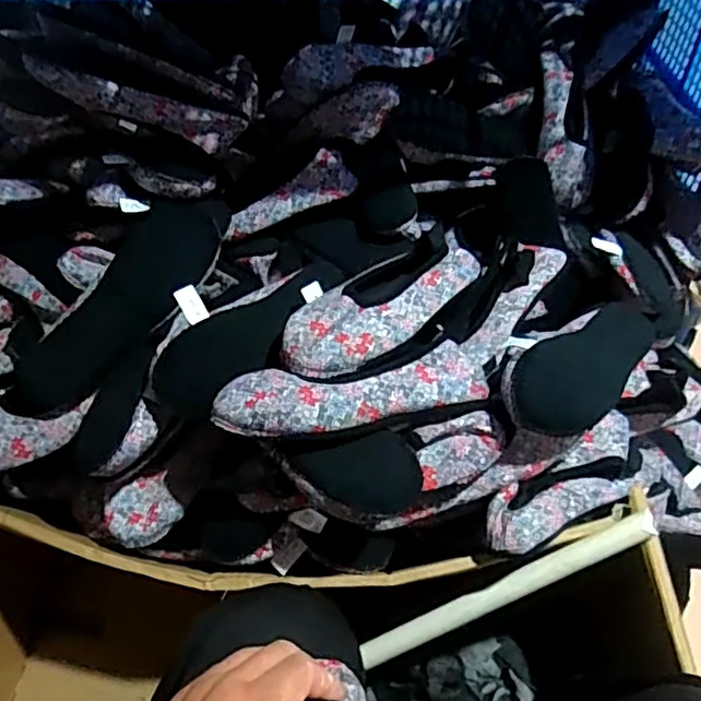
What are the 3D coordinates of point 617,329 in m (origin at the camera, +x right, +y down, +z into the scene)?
(0.290, -0.023, 0.701)

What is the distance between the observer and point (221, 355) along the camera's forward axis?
0.649 meters

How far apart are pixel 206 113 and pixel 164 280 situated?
0.846 ft

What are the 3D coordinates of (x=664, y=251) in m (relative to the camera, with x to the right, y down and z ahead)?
(0.420, -0.132, 0.863)

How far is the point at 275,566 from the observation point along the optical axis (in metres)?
0.631

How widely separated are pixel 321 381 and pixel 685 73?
2.392ft

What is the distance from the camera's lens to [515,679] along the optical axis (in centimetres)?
73.8

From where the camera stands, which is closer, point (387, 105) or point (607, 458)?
point (607, 458)

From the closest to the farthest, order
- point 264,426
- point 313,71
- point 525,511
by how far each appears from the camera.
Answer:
point 264,426
point 525,511
point 313,71

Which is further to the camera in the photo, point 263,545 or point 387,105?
point 387,105

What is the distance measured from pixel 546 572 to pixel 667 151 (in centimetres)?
56.7

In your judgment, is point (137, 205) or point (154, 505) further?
point (137, 205)

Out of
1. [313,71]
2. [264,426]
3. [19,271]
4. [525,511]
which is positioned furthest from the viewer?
[313,71]

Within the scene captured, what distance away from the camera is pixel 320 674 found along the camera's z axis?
1.165 ft

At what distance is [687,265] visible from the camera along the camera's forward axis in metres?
0.833

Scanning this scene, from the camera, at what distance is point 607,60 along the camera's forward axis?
3.098 feet

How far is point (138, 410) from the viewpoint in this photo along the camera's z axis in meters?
0.597

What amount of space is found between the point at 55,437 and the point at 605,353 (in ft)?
1.933

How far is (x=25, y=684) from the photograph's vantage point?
79.1cm

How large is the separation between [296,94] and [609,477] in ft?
1.982

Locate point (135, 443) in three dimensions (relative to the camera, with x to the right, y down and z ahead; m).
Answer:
(-0.198, 0.086, 0.595)

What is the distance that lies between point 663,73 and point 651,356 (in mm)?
451

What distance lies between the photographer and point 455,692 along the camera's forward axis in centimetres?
72.2
